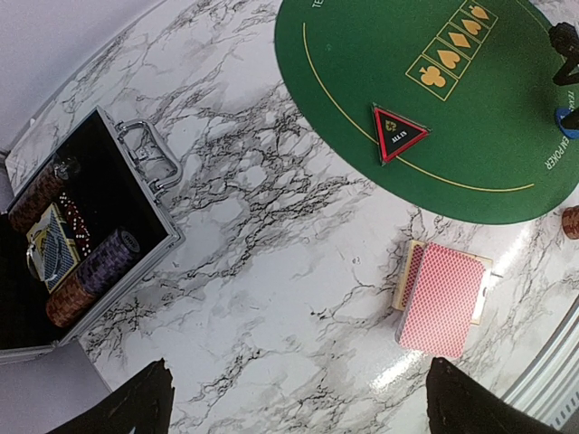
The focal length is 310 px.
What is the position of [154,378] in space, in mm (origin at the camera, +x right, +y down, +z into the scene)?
(-45, 49, 81)

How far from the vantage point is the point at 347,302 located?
0.278 m

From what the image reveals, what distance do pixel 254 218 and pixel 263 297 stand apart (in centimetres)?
7.7

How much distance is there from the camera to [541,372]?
24.6 centimetres

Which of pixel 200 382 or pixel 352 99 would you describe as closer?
pixel 200 382

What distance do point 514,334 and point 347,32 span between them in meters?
0.404

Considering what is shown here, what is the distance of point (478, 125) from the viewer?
0.295 metres

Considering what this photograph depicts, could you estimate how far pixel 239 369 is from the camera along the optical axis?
27.4cm

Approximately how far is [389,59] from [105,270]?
1.269 feet

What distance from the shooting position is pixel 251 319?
0.924 ft

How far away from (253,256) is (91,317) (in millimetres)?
196

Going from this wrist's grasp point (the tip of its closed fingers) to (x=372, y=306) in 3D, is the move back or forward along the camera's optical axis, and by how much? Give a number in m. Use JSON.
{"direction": "forward", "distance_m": 0.183}

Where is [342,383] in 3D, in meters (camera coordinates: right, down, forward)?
(0.046, 0.156, 0.266)

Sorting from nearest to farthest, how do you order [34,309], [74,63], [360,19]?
[34,309] < [360,19] < [74,63]

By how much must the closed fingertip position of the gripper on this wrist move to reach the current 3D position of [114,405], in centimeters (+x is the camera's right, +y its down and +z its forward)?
(-4.9, -0.5, -3.2)

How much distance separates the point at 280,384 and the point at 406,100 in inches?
12.82

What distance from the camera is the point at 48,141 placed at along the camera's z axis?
0.335m

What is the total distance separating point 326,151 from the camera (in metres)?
0.303

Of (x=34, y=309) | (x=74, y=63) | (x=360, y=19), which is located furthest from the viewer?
(x=74, y=63)

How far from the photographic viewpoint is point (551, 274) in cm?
26.4

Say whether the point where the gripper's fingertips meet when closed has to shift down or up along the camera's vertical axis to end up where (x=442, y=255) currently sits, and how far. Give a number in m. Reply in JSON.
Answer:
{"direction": "up", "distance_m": 0.025}

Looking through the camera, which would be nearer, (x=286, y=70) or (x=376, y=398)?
(x=376, y=398)

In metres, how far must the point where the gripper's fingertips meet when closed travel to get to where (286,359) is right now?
0.197

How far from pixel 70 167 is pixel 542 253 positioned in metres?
0.565

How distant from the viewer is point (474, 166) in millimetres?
288

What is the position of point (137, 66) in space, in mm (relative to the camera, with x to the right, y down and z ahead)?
(-214, -214, 341)

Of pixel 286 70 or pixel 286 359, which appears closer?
pixel 286 359
